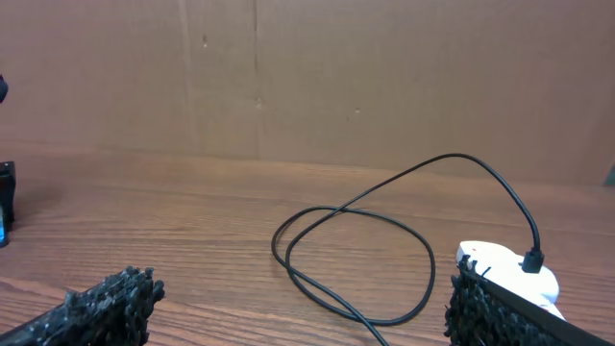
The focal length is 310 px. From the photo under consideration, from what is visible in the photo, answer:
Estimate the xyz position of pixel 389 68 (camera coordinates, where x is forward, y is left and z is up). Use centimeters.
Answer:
(55.5, -15.1, 18.3)

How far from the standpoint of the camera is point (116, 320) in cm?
7.7

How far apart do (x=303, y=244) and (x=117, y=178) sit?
0.380 metres

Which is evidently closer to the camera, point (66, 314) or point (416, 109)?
point (66, 314)

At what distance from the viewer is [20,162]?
2.008 ft

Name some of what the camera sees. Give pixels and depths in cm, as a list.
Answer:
- socket [504,274]: 28.5 cm
- cardboard wall [307,78]: 58.2 cm

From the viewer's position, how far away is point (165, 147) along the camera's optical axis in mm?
679

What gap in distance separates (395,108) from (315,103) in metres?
0.150

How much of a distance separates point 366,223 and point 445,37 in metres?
0.342

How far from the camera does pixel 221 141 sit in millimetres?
656

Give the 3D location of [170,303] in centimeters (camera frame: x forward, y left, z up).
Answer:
(31.5, 13.6, -13.4)

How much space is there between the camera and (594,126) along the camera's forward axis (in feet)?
1.788

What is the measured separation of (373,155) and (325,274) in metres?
0.326

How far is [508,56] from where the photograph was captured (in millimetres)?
519

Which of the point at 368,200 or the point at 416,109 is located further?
the point at 416,109

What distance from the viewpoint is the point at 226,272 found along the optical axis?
0.356 metres

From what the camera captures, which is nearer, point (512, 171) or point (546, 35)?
point (546, 35)

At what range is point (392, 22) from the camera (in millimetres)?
524
